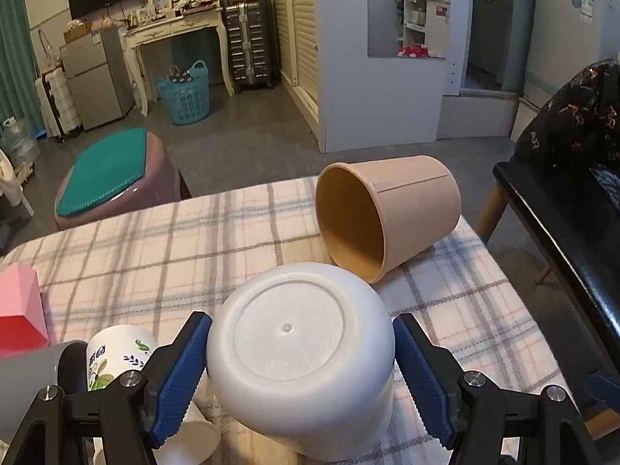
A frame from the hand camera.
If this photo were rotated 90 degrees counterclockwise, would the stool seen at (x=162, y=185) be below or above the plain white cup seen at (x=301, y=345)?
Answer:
Below
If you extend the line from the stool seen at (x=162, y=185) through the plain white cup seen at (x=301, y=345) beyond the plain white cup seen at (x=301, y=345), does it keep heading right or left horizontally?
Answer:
Right
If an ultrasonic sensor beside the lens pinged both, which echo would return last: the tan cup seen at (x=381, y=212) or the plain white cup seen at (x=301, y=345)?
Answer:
The tan cup
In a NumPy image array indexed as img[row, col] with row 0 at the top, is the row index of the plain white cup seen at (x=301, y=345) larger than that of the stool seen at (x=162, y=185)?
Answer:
Yes
